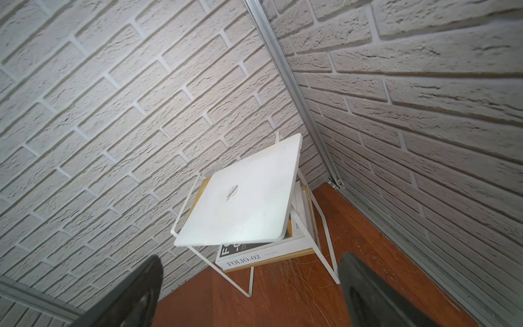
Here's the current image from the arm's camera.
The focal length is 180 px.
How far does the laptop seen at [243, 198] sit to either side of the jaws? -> Left by 21 millimetres.
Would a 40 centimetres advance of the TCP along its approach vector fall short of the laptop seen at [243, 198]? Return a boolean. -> False
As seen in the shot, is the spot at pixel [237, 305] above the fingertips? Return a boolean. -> False.
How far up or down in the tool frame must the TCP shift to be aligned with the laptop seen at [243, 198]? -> Down by 128 millimetres.
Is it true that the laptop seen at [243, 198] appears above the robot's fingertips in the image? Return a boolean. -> True.
